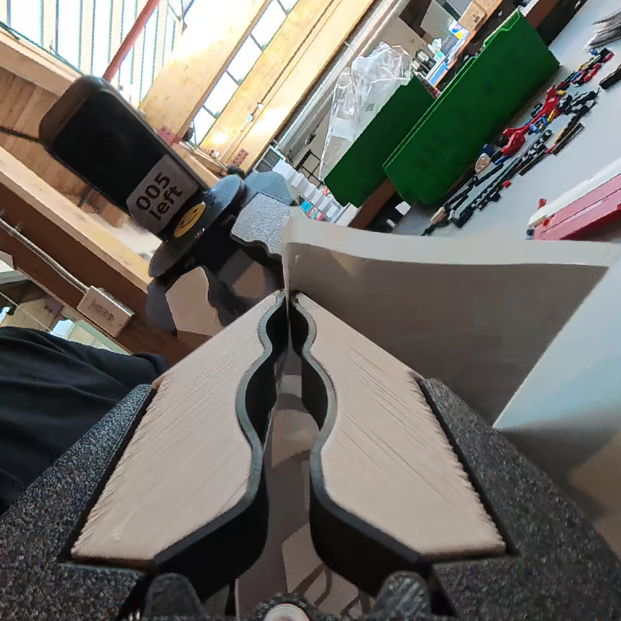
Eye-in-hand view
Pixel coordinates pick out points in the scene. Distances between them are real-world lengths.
The point at (x=536, y=392) and the point at (x=362, y=392) sit about 0.17 meters from each other.
Measured point to point, the point at (x=40, y=261) and the point at (x=48, y=202) are 0.15 meters apart.
The segment joining the point at (x=17, y=430) and the point at (x=298, y=307) has a length of 0.30 meters.
The point at (x=40, y=261) is at a depth of 1.08 meters.
Between the point at (x=17, y=430) and the point at (x=242, y=480), the more distant from the lens is the point at (x=17, y=430).
Of the pair the point at (x=298, y=307) and the point at (x=362, y=392), the one farther out is the point at (x=298, y=307).
The point at (x=48, y=202) is at a depth of 1.11 meters.
The point at (x=536, y=392) lies at roughly 0.23 meters from the camera.
